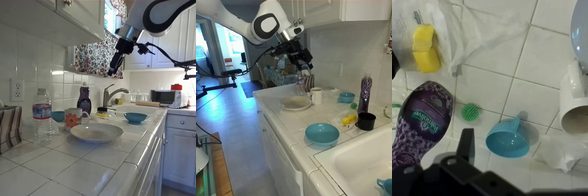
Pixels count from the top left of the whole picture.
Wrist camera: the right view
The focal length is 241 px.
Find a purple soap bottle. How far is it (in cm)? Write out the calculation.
Location: (423, 118)
Edges: (396, 124), (437, 143)
Span in pixels = √((437 − 396)² + (143 − 124)²) = 45 px
Physical span ≈ 8.2 cm
Depth = focal length × physical span / span in pixels = 241 × 8.2 / 45 = 43.9 cm
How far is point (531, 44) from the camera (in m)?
0.407
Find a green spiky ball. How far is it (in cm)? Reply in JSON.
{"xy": [470, 112], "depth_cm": 51.8}
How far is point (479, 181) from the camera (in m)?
0.093
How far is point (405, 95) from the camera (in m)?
0.557
